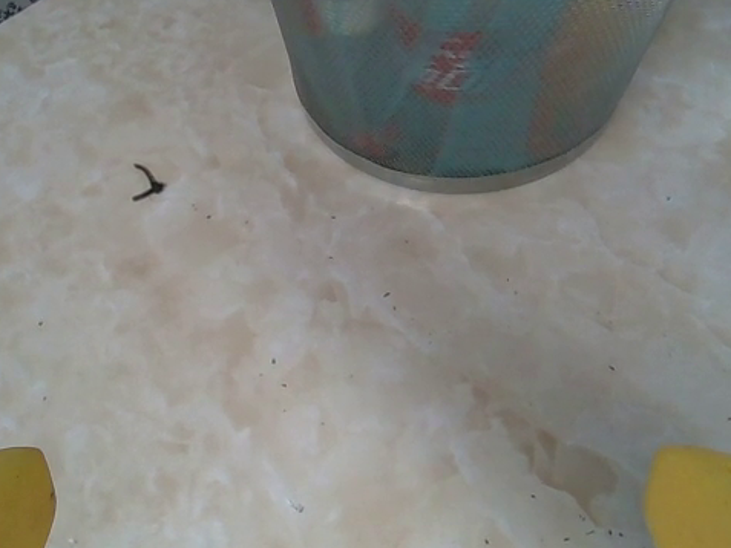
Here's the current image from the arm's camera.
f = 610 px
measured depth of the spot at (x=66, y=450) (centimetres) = 30
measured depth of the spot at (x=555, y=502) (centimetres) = 28
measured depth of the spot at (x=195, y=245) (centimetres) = 35
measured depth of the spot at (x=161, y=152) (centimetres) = 39
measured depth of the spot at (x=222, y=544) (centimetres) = 28
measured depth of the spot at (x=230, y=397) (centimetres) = 31
